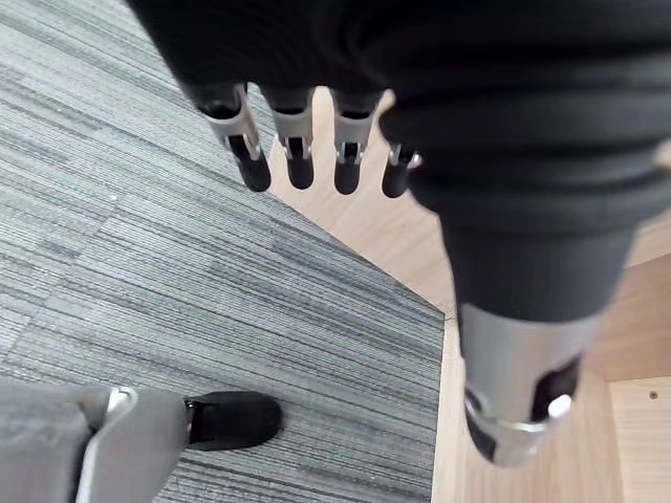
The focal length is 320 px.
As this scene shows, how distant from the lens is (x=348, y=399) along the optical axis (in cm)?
47.9

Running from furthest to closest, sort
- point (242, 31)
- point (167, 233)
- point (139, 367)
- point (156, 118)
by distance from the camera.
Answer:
point (156, 118) → point (167, 233) → point (139, 367) → point (242, 31)

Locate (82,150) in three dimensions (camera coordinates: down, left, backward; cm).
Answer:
(-16.7, 40.0, -48.4)

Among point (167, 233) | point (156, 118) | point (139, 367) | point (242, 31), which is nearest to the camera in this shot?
point (242, 31)

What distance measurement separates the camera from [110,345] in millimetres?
398

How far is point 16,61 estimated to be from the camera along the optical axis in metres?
0.498

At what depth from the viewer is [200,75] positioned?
70mm

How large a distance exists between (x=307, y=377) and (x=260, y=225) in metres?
0.257

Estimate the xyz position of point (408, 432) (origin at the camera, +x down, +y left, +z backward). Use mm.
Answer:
(271, -102, -496)

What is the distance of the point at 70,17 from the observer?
56.3 cm

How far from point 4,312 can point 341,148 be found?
1.565ft

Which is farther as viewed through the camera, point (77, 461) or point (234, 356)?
point (234, 356)

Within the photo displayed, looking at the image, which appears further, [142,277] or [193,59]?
[142,277]

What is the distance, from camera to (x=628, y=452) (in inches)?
19.81

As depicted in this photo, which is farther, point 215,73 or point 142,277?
point 142,277

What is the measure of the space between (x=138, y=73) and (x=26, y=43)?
0.577 ft

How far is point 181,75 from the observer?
7.4 centimetres

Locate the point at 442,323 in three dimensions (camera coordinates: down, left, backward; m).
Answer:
(0.121, -0.189, -0.599)

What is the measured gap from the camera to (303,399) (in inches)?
17.91

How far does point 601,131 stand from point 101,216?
0.564m

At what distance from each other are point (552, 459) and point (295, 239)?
0.507 metres

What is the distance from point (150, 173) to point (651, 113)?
23.32 inches

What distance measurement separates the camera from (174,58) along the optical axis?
0.219 feet
